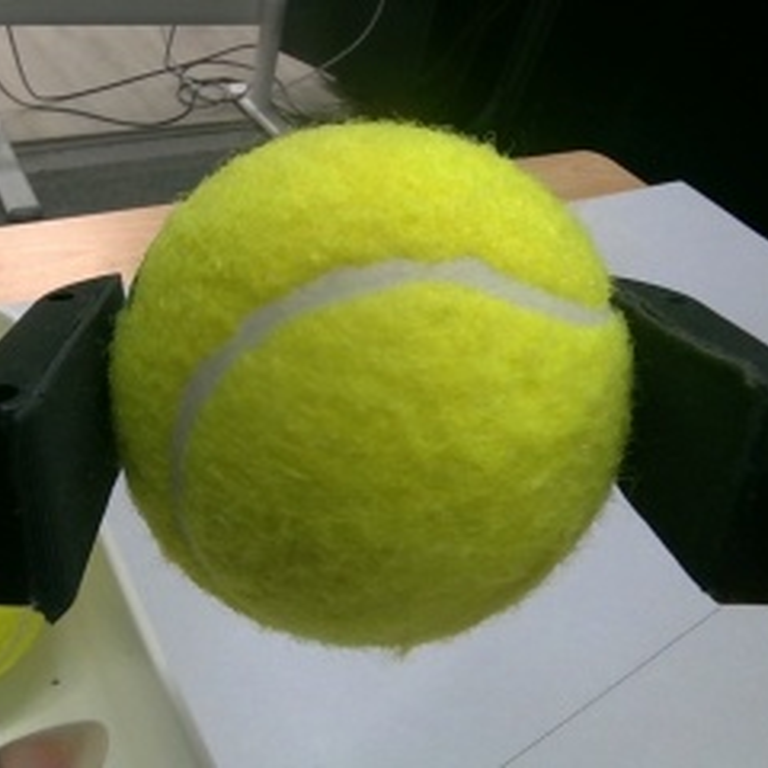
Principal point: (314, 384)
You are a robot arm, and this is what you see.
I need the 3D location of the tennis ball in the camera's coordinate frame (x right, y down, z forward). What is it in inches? 0.2, 0.0, 2.9
